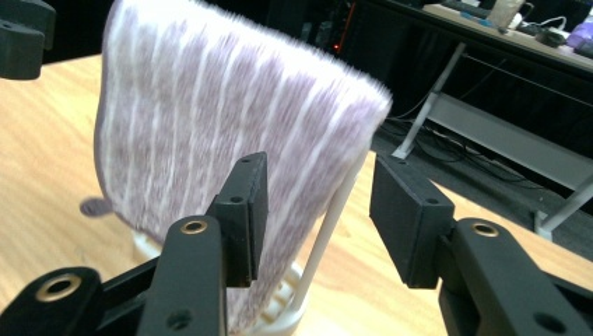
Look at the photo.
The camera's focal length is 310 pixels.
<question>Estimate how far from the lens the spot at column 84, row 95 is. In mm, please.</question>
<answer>about 416 millimetres</answer>
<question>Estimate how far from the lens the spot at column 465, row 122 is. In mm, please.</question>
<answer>about 1448 millimetres</answer>
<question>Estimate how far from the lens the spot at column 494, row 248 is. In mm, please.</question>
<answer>about 61 millimetres</answer>
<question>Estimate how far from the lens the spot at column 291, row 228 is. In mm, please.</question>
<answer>about 155 millimetres</answer>
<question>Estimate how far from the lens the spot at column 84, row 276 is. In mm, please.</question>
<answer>about 56 millimetres</answer>
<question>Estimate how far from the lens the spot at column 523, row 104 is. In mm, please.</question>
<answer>about 1569 millimetres</answer>
